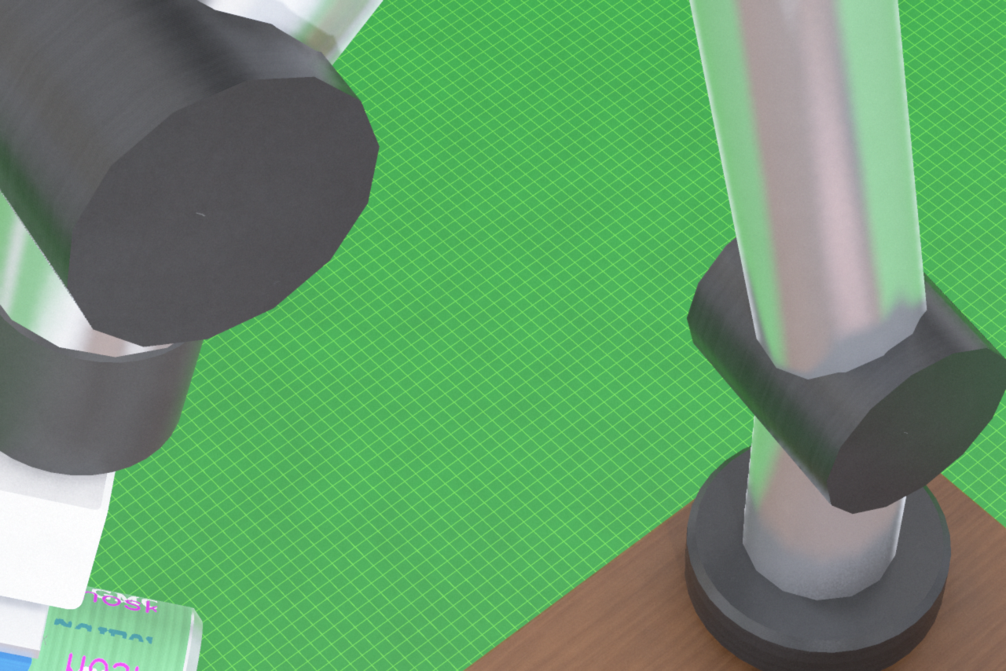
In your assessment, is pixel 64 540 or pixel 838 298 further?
pixel 838 298

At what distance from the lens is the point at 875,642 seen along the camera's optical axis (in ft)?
3.98

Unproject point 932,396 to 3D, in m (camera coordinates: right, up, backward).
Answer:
(0.178, -0.025, -1.091)

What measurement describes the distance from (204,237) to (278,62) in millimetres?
55

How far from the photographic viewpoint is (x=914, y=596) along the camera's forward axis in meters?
1.22

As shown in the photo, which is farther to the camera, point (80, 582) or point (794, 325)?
point (794, 325)

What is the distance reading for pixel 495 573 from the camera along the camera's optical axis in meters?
2.17

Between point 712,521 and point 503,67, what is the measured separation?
1.33 meters

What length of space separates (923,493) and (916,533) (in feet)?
0.08

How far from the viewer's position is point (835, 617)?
1.22 meters

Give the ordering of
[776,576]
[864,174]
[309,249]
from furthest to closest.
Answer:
[776,576], [864,174], [309,249]

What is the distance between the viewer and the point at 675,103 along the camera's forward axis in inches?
98.32

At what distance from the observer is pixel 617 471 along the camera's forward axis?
2234 millimetres

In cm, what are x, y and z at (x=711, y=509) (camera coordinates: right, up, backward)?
(9.9, -8.3, -125.5)

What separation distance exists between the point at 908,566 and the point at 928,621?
0.090 feet

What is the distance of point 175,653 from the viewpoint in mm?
929

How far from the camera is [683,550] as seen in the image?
128.3 centimetres

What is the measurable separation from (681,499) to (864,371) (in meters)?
1.15

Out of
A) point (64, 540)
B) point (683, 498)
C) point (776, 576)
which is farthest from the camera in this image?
point (683, 498)

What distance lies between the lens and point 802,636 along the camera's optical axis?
1211 millimetres

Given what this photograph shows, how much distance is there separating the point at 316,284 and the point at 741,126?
1.44 metres

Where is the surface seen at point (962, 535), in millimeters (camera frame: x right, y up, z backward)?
(224, -98, -1286)
